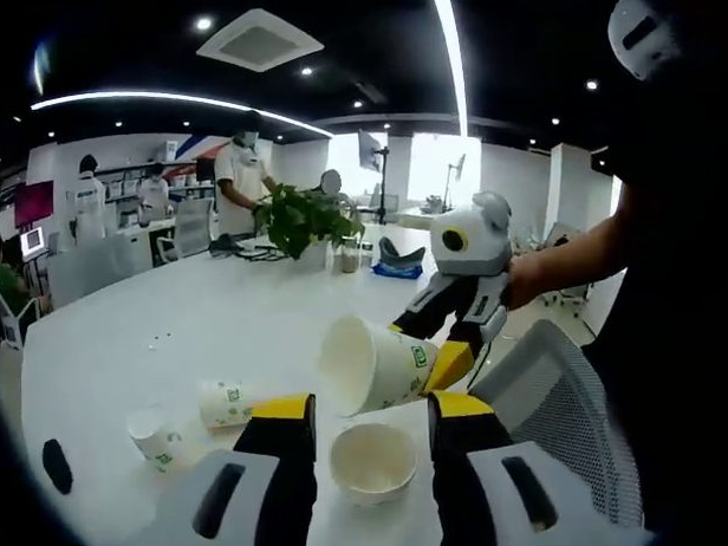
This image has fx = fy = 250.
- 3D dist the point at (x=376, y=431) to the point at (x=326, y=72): 450.0 cm
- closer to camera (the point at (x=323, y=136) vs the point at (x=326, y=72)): the point at (x=326, y=72)
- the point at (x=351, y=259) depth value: 90.4 cm
